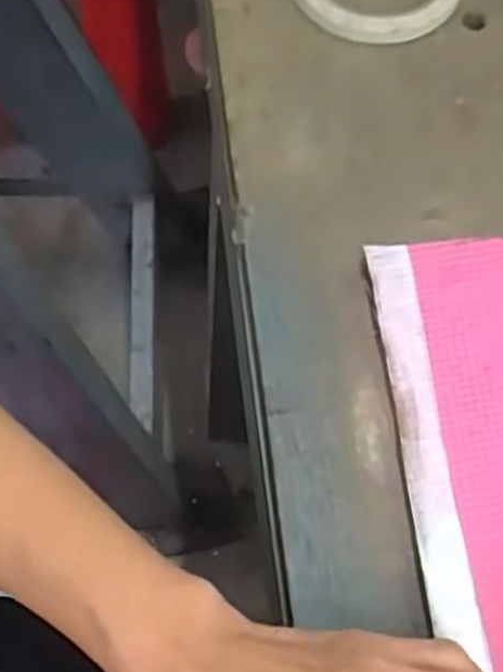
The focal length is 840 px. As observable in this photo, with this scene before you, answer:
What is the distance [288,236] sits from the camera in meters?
0.424

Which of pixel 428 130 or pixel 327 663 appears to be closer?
pixel 327 663

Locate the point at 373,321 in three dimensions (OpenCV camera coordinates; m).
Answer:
(0.058, -0.006, 0.409)

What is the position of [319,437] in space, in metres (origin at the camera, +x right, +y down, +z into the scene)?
(0.031, 0.047, 0.384)

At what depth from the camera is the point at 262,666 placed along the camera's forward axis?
11.71 inches

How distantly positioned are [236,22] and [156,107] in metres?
0.787

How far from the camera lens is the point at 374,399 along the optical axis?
15.56 inches

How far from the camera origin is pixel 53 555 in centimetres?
31.3

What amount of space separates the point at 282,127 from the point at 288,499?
0.640 ft

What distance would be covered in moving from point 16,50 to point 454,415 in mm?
548

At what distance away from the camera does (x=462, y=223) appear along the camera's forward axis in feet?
1.422

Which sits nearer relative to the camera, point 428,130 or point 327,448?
point 327,448

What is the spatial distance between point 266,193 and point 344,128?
2.10 inches

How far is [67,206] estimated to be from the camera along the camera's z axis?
1.162 meters

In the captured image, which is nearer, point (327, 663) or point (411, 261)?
point (327, 663)

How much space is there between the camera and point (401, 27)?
1.529 feet

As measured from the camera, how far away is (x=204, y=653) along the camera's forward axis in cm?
30.1

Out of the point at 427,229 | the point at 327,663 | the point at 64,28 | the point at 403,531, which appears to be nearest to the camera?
the point at 327,663

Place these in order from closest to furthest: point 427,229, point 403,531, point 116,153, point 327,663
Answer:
point 327,663 < point 403,531 < point 427,229 < point 116,153

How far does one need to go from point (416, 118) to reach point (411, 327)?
0.121 meters

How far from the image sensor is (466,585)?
35.1 cm

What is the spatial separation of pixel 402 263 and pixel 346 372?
5.7cm

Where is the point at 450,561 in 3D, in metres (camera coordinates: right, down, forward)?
(0.085, 0.097, 0.355)
